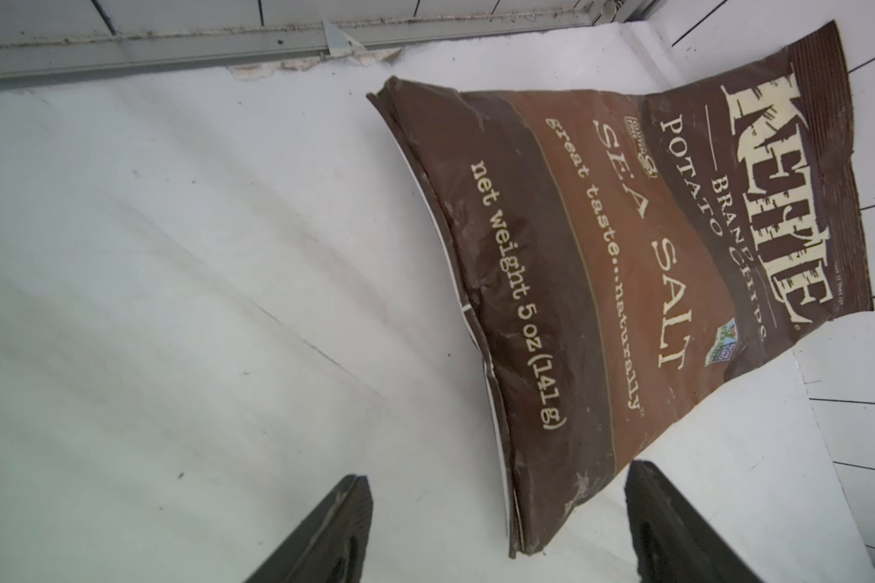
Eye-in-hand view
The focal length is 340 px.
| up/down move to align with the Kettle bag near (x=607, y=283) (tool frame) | 3.1 cm up. |
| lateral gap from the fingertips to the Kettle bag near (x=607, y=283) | 5.0 cm right. |
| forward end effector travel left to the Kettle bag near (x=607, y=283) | 5.8 cm. |
